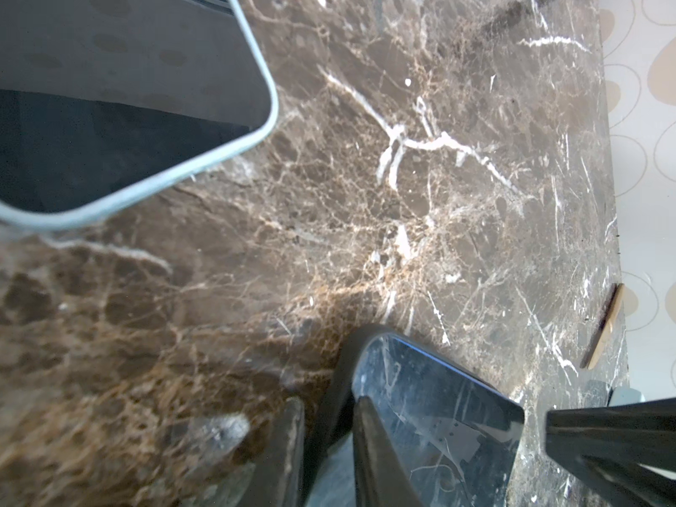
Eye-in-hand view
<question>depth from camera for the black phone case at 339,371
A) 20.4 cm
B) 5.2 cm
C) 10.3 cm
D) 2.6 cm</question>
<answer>C</answer>
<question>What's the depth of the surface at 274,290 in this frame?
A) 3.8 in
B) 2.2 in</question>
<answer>A</answer>
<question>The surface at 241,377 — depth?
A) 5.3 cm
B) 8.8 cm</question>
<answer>B</answer>
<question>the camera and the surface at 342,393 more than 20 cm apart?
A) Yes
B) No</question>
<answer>B</answer>
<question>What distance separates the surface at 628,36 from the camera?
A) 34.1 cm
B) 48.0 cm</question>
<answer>B</answer>
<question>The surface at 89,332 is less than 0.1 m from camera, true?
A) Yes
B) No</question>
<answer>A</answer>
